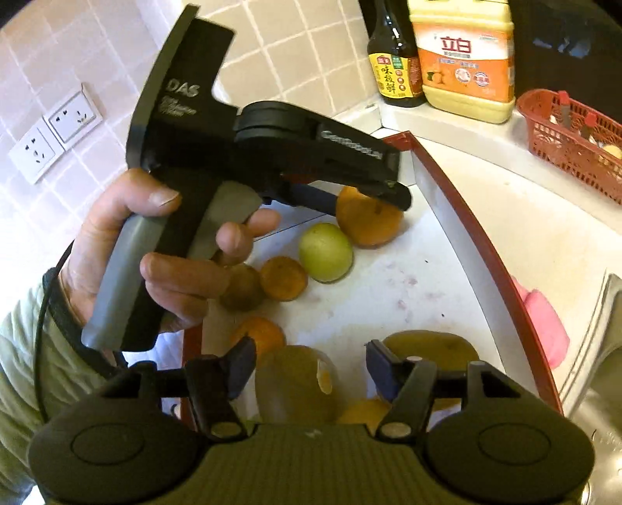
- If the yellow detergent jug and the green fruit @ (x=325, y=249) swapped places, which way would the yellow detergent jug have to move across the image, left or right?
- Left
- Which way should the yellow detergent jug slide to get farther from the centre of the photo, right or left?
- Right
